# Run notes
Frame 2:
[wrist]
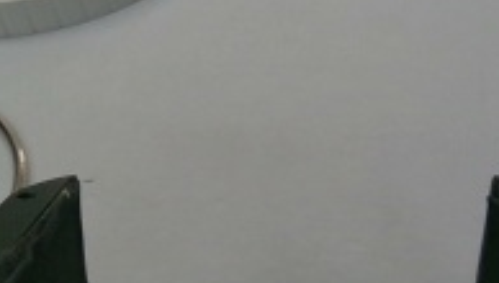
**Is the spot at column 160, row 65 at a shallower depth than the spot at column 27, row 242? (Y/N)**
N.

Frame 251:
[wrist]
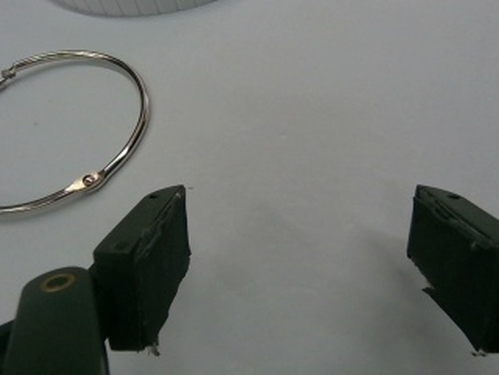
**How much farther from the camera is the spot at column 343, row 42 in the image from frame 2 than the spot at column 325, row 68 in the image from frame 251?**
2.0 inches.

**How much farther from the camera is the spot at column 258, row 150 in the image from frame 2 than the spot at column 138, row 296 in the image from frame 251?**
4.5 inches.

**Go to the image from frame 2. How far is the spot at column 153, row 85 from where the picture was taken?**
7.7 inches.

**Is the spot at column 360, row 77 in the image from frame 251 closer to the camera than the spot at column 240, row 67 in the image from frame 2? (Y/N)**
Y.

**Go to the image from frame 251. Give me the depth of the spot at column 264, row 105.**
5.9 inches.

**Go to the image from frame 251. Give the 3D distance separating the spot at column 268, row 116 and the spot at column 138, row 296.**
4.0 inches.

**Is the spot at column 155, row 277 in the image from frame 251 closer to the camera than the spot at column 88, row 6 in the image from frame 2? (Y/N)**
Y.

